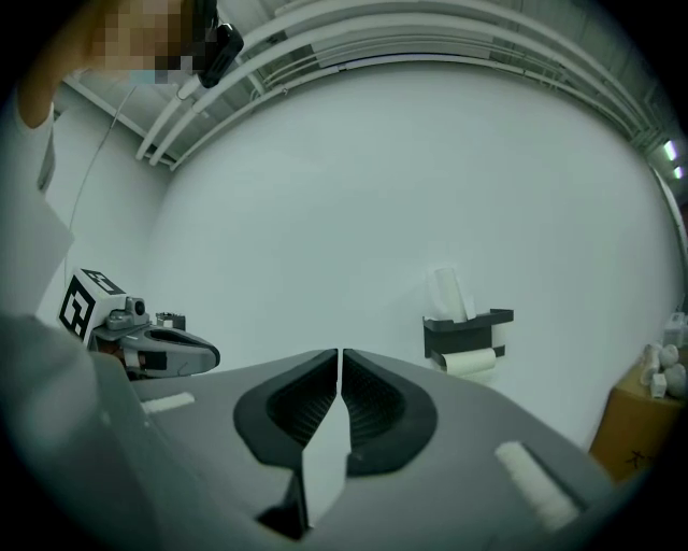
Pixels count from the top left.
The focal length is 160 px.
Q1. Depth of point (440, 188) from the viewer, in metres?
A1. Around 0.359 metres

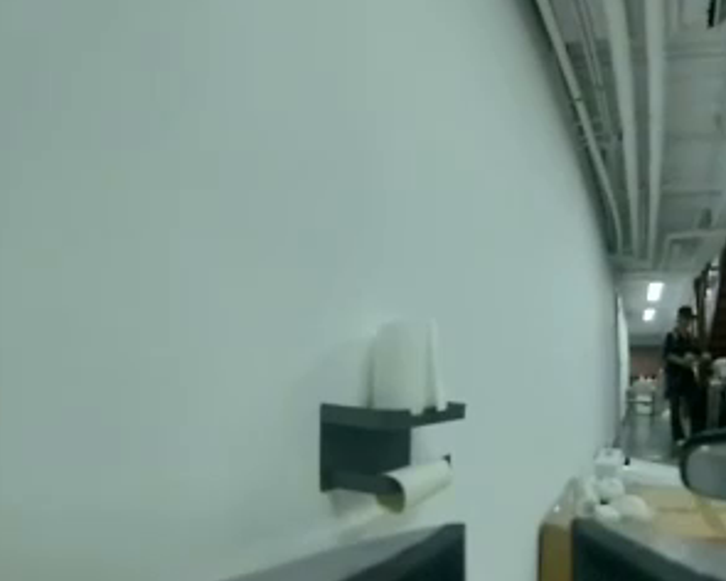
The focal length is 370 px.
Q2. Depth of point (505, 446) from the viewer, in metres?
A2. Around 0.765 metres

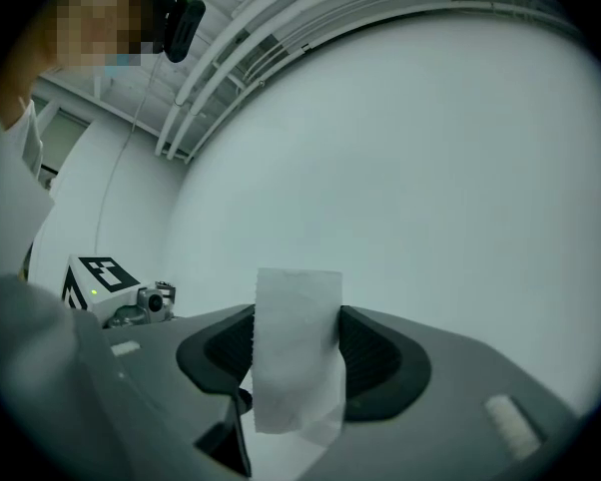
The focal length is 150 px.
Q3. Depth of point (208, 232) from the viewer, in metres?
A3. Around 0.524 metres

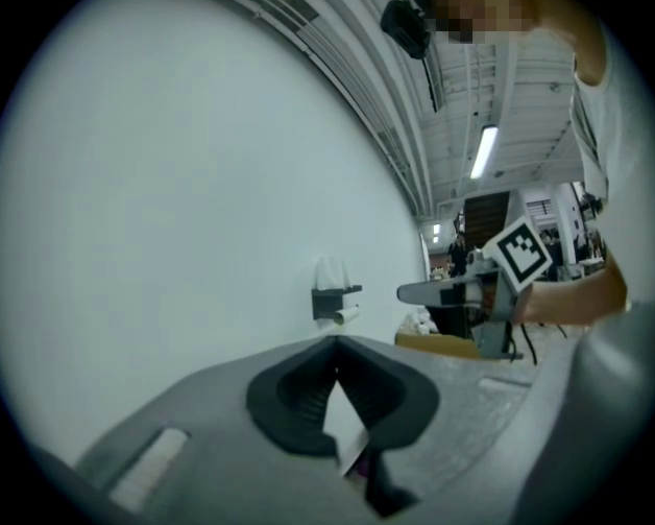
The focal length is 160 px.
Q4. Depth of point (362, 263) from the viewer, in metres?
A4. Around 0.756 metres

